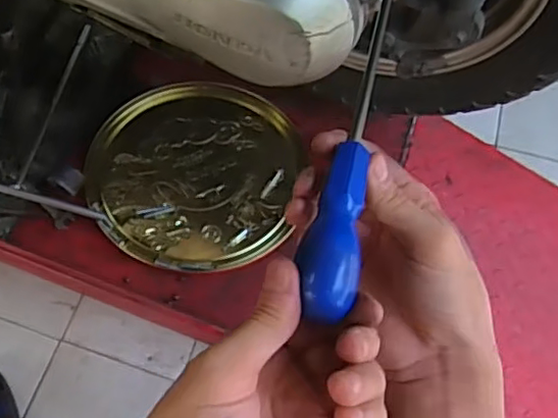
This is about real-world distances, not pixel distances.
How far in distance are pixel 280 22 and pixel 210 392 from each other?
31.5 centimetres

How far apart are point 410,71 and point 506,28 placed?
93mm

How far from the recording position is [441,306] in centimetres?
32.1

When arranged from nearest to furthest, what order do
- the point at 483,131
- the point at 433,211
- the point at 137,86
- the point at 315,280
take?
the point at 315,280 < the point at 433,211 < the point at 137,86 < the point at 483,131

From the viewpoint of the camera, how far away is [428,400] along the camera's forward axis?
32.6 cm

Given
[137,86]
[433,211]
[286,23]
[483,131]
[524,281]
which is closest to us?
[433,211]

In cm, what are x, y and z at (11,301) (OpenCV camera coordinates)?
(-43.4, 15.0, 96.1)

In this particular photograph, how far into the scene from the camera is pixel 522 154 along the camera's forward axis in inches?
46.42

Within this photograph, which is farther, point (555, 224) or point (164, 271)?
point (555, 224)

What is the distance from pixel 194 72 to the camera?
2.688ft

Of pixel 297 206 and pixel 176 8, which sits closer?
pixel 297 206

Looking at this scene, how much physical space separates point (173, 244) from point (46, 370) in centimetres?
39.6

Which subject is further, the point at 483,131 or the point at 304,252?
the point at 483,131

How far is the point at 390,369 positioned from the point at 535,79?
402 millimetres

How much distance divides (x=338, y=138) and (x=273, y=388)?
127mm

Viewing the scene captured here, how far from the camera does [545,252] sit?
101.3 centimetres

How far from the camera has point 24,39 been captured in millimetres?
771

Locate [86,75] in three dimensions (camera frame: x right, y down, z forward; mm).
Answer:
(-258, -178, 790)

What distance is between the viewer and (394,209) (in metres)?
0.317

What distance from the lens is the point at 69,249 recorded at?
67.3cm

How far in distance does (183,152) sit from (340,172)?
46.6 centimetres

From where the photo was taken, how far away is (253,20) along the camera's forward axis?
47.4 cm

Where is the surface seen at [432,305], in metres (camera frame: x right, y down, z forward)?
(0.075, 0.047, 0.322)
